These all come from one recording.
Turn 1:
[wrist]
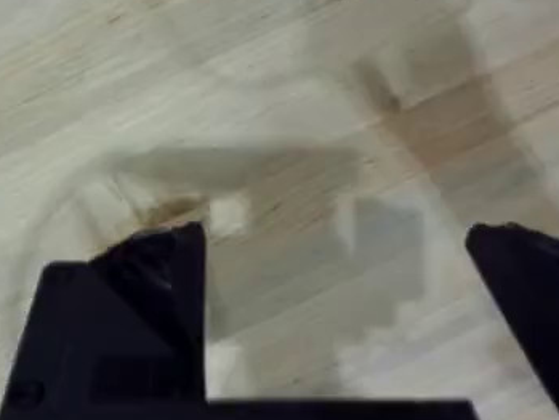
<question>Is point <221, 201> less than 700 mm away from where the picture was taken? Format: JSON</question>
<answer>{"result": true}</answer>
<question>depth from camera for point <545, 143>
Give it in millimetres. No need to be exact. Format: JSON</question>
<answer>{"result_mm": 438}</answer>
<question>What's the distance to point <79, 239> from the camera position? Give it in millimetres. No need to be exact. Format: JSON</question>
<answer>{"result_mm": 395}</answer>
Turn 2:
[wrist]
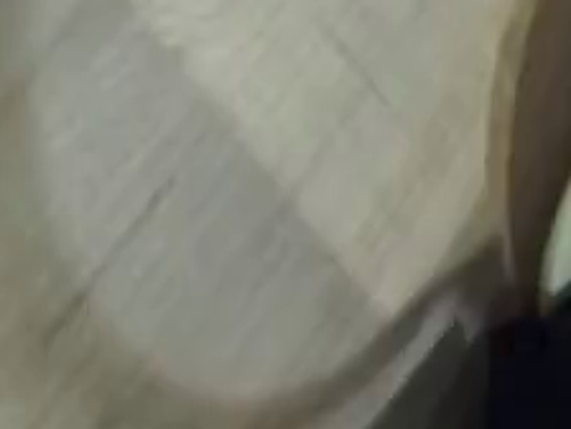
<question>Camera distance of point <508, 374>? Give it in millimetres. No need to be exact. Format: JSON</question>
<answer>{"result_mm": 148}</answer>
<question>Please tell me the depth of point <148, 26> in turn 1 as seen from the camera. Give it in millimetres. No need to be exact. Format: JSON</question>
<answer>{"result_mm": 404}</answer>
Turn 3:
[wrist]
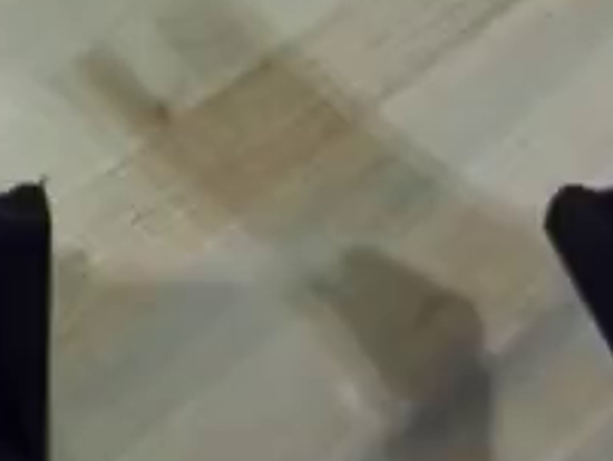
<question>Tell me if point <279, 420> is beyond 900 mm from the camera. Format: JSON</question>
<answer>{"result": false}</answer>
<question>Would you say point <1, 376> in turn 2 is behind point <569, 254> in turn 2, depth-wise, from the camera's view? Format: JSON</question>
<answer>{"result": false}</answer>
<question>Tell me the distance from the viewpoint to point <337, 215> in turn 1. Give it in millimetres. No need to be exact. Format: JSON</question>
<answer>{"result_mm": 418}</answer>
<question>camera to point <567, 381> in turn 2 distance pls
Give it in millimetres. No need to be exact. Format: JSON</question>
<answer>{"result_mm": 143}</answer>
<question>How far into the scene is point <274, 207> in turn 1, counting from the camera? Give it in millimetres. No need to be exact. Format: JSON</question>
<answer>{"result_mm": 413}</answer>
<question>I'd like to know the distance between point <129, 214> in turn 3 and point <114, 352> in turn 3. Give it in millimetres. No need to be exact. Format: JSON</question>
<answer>{"result_mm": 55}</answer>
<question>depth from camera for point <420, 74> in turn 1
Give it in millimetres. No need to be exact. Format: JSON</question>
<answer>{"result_mm": 427}</answer>
